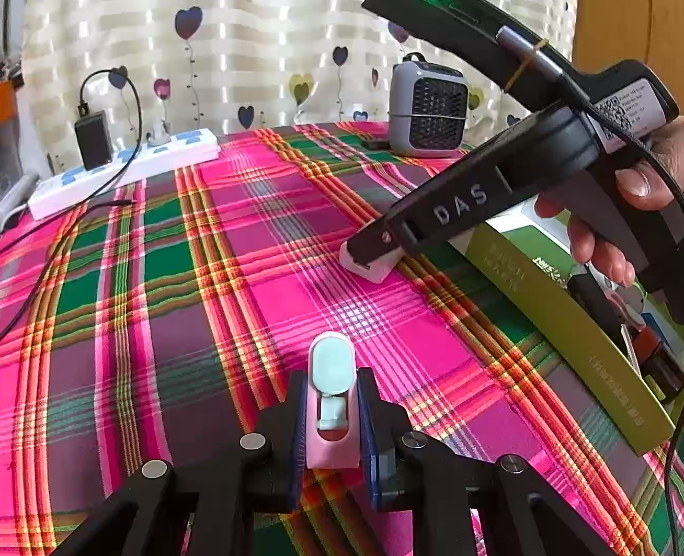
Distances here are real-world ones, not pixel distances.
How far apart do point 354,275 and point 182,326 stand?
112mm

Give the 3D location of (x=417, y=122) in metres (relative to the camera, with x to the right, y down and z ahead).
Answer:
(0.095, -0.195, 0.364)

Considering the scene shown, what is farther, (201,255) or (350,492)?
(201,255)

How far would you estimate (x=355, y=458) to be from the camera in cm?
9.5

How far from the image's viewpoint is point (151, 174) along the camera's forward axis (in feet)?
1.04

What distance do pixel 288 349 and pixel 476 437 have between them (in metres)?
0.10

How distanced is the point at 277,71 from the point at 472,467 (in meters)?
0.68

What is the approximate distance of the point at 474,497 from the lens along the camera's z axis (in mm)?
59

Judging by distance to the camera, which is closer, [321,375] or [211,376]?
[321,375]

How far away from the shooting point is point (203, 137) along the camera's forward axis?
353 mm

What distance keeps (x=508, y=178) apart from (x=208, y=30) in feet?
1.89

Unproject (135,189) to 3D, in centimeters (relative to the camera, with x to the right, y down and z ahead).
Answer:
(-22.5, -10.0, 29.2)

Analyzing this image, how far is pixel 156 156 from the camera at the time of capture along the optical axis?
312 millimetres

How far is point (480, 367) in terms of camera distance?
0.532 feet

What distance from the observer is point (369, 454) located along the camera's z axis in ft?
0.24

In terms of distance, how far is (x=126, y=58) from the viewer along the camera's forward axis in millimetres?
377

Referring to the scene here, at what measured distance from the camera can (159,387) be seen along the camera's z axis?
0.14 m

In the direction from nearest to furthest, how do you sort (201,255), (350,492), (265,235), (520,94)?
(520,94) < (350,492) < (201,255) < (265,235)

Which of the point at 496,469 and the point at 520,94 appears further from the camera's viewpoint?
the point at 520,94

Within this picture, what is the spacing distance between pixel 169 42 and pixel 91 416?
0.60 m

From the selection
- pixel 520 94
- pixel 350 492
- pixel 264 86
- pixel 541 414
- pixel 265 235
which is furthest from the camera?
pixel 264 86

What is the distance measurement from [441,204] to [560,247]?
25.1 cm

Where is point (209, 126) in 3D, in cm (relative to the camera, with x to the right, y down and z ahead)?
(-24.1, -28.3, 51.4)
